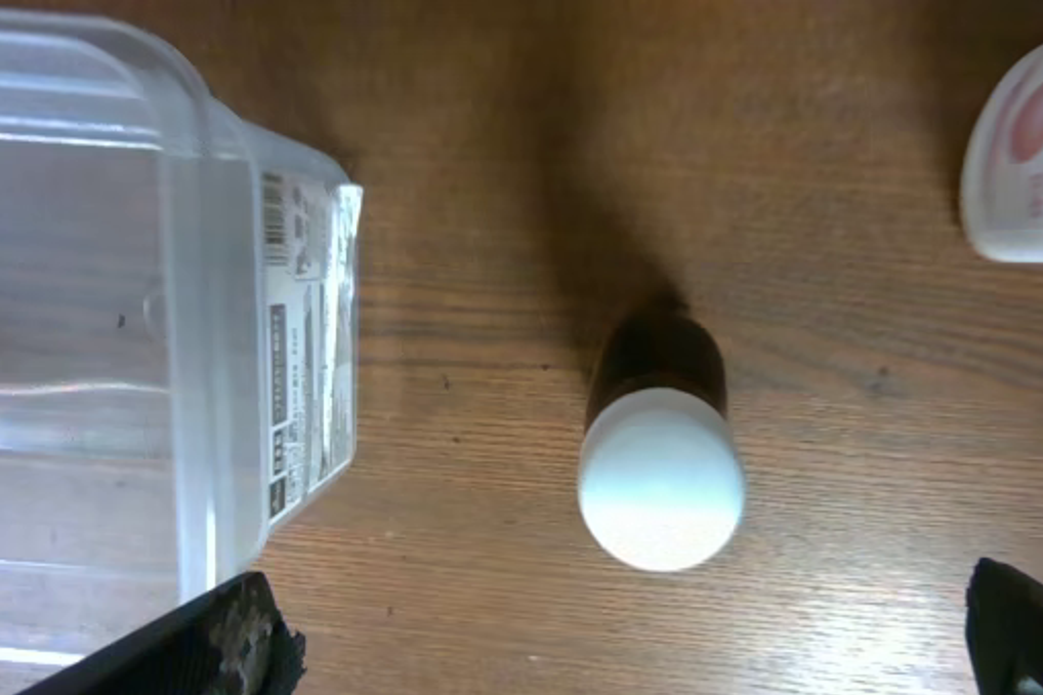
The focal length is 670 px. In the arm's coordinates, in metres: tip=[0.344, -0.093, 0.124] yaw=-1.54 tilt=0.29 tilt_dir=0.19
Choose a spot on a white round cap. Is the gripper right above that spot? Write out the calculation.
White round cap: pixel (664, 484)
Where the gripper would land: (601, 549)
Error right in the picture ≈ 0.010 m
Error up in the picture ≈ 0.013 m
Picture right, in the arm's axes = (cos(yaw), sin(yaw)) = (cos(-1.54), sin(-1.54)) = (0.031, -1.000)
Picture up, in the arm's axes = (-sin(yaw), cos(yaw)) = (1.000, 0.031)
Move = error right × picture right + error up × picture up = 0.010 × (0.031, -1.000) + 0.013 × (1.000, 0.031) = (0.013, -0.010) m
Target = tip + move = (0.344, -0.093) + (0.013, -0.010) = (0.357, -0.103) m
Length of the move = √(0.013² + (-0.010)²) = 0.016 m
Lined up (within 0.02 m)? 0.016 < 0.02, so yes
